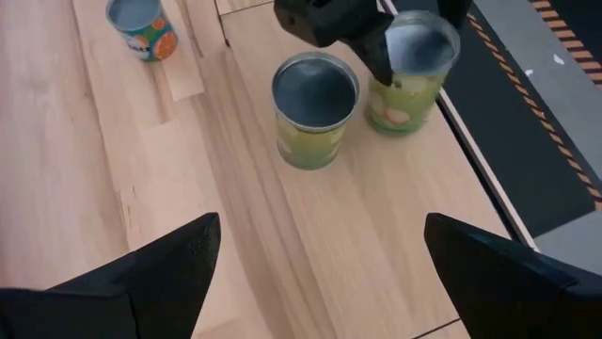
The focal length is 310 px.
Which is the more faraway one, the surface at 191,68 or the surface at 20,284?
The surface at 191,68.
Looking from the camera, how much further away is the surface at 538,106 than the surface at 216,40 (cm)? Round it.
96 centimetres.
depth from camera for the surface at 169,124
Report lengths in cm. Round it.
38 centimetres.
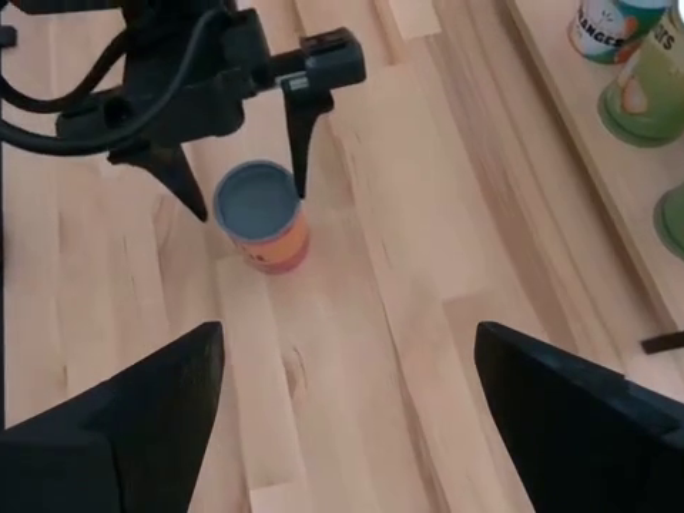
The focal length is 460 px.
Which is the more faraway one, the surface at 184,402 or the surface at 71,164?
The surface at 71,164.
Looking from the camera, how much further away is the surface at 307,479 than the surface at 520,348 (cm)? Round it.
26 centimetres.
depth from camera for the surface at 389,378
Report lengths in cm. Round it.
37 centimetres.
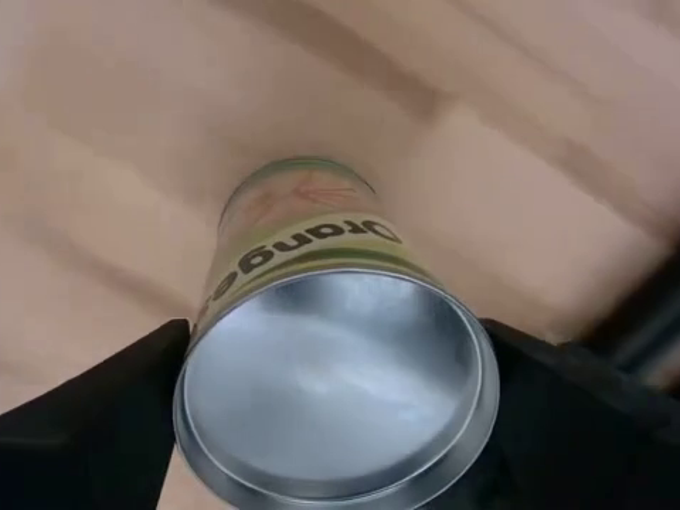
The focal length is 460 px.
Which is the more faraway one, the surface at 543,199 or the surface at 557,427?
The surface at 543,199.
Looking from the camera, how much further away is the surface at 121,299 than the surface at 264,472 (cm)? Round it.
11 centimetres.
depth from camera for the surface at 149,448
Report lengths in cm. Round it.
8 centimetres.
